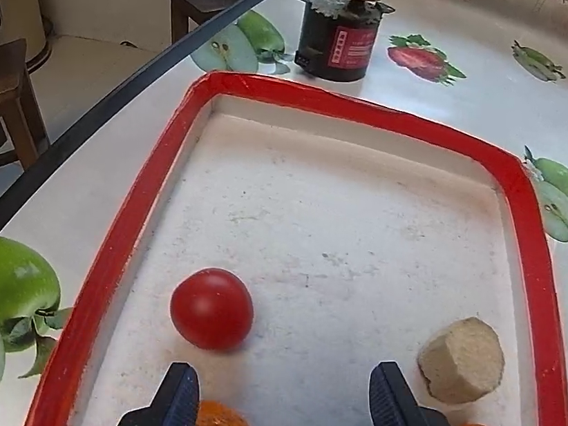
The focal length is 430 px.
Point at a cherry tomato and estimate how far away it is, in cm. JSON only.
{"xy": [209, 304], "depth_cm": 15.7}
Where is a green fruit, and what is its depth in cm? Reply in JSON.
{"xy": [10, 275], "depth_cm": 16.5}
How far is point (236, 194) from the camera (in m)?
0.220
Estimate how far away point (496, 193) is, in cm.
25.1
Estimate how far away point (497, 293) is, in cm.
21.1
